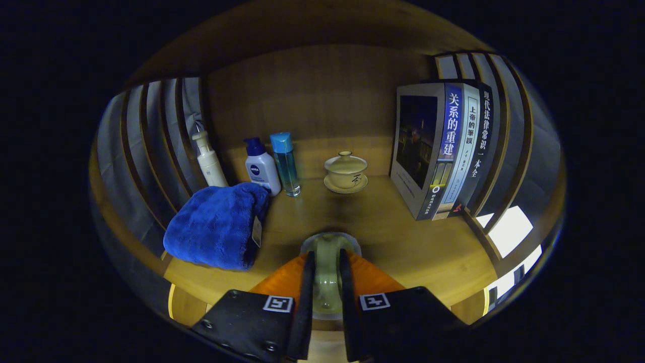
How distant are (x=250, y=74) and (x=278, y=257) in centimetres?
42.1

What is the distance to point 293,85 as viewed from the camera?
27.9 centimetres

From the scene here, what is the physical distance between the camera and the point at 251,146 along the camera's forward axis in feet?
0.94

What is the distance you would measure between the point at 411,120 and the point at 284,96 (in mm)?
262

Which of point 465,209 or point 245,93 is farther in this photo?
point 245,93

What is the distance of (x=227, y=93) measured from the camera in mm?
275

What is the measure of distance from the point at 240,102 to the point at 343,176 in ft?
1.01

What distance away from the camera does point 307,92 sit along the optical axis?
29.0cm

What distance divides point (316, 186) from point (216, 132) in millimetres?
310

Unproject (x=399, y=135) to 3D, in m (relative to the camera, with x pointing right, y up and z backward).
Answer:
(0.152, 0.127, -0.307)

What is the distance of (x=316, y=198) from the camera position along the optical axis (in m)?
0.34

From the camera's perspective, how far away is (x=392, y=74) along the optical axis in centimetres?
25.3

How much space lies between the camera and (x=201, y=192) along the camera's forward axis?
0.25 metres

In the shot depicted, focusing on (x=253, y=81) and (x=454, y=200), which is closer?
(x=454, y=200)

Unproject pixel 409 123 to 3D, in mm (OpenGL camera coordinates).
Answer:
(149, 134, -248)

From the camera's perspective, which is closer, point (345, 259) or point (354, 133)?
point (345, 259)

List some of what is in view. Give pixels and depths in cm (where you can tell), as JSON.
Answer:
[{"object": "blue towel", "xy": [217, 227], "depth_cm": 18.3}, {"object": "small pale cup", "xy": [327, 252]}, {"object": "lidded tea bowl", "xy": [345, 172], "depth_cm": 30.2}]

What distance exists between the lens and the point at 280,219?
286 millimetres
